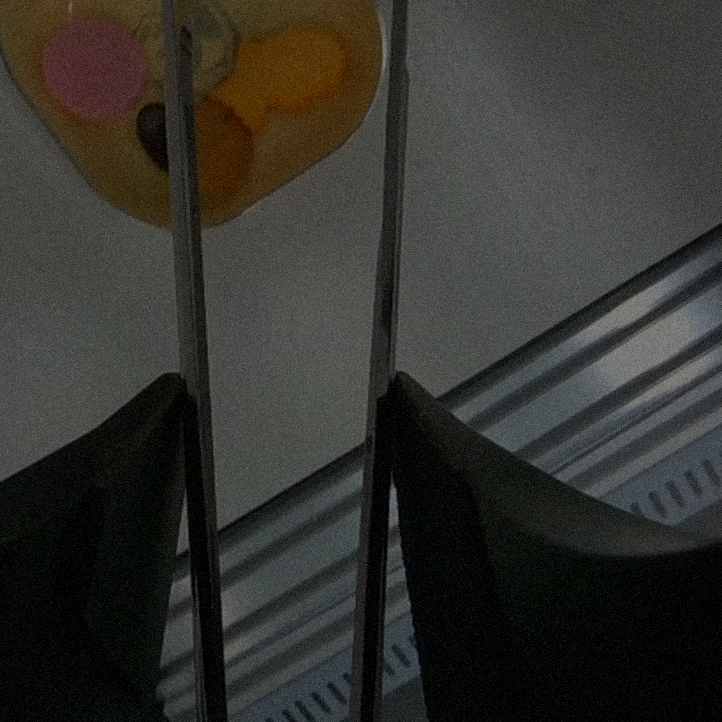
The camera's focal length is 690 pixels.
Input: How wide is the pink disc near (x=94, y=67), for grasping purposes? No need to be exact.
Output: 4 cm
